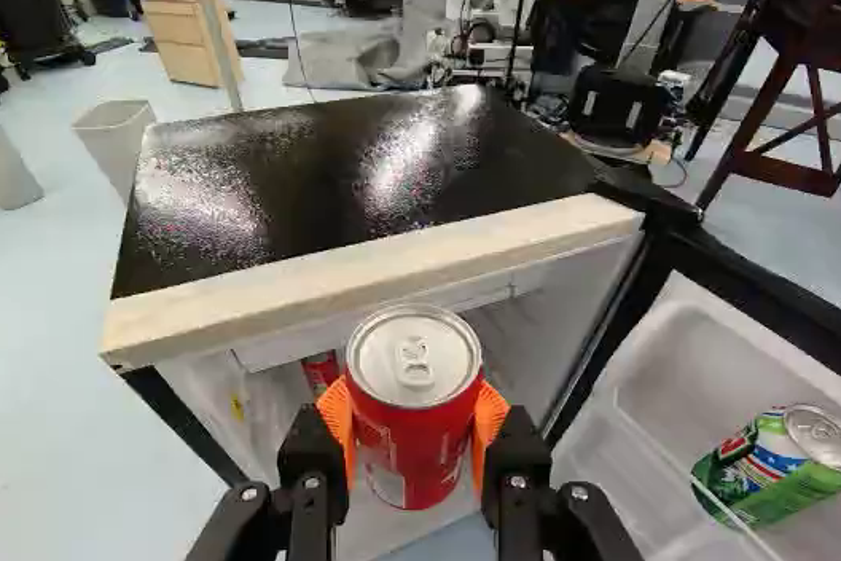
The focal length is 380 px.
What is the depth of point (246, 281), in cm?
27.8
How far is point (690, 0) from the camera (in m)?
2.041
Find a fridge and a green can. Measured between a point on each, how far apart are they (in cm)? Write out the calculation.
Fridge: pixel (642, 341), depth: about 33.6 cm
Green can: pixel (794, 455), depth: about 25.6 cm
Difference across the image: about 9.6 cm
Depth difference = 33.6 - 25.6 = 8.0 cm
Total distance = sqrt(difference across the image^2 + depth difference^2) = sqrt(9.6^2 + 8.0^2) = 12.5 cm
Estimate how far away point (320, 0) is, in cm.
554.0
